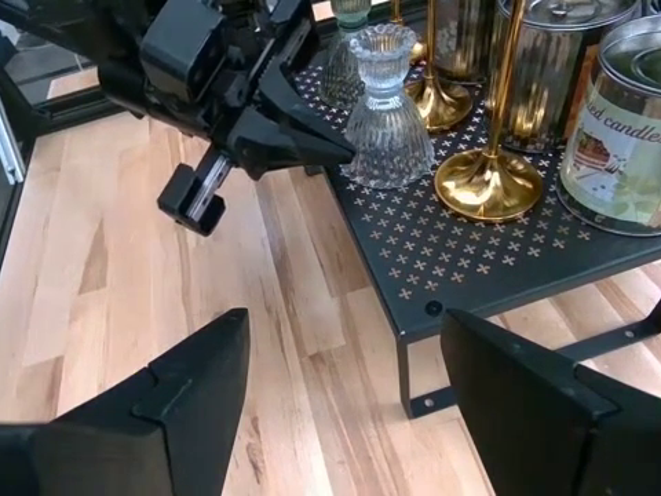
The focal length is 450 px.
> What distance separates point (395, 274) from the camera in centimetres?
around 26.6 cm
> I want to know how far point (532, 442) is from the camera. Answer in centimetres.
around 7.2 cm
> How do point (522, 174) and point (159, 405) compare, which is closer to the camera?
point (159, 405)
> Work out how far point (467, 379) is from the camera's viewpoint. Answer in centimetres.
around 9.3 cm
